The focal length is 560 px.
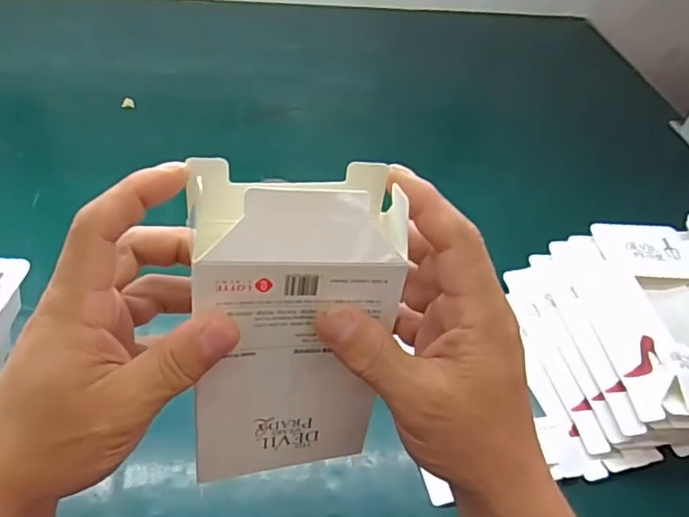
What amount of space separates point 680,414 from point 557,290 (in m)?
0.155

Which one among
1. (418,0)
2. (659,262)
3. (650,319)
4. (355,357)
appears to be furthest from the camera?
(418,0)

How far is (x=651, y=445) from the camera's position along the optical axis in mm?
491

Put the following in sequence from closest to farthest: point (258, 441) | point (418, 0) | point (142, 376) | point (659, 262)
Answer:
1. point (142, 376)
2. point (258, 441)
3. point (659, 262)
4. point (418, 0)

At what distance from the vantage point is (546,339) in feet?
1.822

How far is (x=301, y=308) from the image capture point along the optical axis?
25.8 cm

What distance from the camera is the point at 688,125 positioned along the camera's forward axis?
0.890 m

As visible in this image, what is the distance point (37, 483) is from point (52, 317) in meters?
0.065

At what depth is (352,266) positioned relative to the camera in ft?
0.824

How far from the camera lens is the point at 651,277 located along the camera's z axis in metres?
0.589

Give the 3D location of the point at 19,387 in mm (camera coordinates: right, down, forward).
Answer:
(-127, 50, 212)

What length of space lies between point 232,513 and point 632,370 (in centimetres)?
34.6

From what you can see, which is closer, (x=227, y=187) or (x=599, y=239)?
(x=227, y=187)

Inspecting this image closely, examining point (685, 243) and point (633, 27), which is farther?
point (633, 27)

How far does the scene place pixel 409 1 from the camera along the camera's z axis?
115.4 cm

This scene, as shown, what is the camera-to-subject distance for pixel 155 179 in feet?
0.776

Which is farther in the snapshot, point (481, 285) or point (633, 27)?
point (633, 27)

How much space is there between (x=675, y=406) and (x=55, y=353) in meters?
0.461

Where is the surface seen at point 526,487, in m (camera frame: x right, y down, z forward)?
(0.080, 0.101, 0.255)

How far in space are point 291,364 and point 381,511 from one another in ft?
0.719

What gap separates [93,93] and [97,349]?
68.1cm

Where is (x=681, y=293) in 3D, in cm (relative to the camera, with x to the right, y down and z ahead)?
(33.0, 3.4, 58.1)

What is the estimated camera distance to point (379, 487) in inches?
17.53
